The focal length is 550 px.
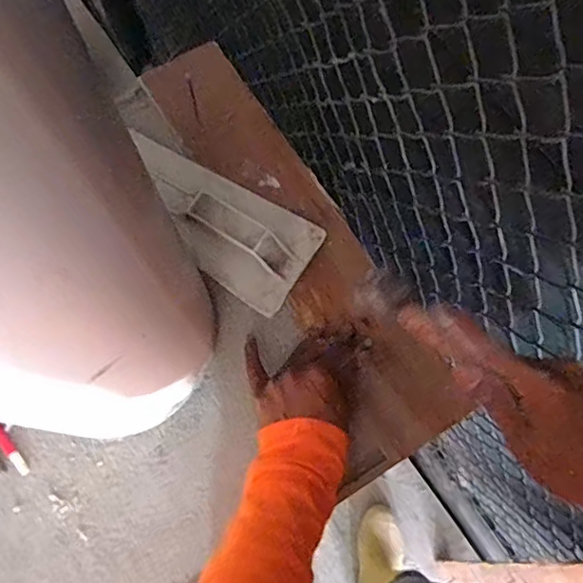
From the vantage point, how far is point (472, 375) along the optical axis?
15.18 inches

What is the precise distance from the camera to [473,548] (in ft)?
4.26

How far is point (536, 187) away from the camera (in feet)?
1.69

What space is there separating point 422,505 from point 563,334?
2.783 ft

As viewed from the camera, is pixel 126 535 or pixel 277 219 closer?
pixel 126 535

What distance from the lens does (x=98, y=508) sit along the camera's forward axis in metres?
0.54

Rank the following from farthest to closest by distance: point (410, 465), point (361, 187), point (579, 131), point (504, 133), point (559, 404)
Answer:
1. point (410, 465)
2. point (361, 187)
3. point (504, 133)
4. point (579, 131)
5. point (559, 404)

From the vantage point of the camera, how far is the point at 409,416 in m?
0.56

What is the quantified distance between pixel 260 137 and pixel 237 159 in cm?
3.8

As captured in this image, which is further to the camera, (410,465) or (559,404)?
(410,465)

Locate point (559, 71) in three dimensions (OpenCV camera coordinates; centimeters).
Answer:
(20.3, -16.6, 41.5)

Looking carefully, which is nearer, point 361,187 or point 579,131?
point 579,131

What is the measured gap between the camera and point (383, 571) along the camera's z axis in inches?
47.64

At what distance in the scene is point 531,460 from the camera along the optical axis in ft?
1.23

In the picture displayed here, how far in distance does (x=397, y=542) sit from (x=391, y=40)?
3.575ft

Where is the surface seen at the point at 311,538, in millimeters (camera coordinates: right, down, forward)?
(16, 194, 430)

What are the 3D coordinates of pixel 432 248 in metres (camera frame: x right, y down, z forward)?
(0.197, -0.060, 0.767)

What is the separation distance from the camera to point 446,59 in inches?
20.65

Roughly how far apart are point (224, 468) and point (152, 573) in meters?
0.12

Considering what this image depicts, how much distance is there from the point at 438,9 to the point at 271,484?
44.3cm

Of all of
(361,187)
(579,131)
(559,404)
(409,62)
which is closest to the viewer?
(559,404)

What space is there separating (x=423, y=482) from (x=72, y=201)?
4.089ft

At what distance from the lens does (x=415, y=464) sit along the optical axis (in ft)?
4.41
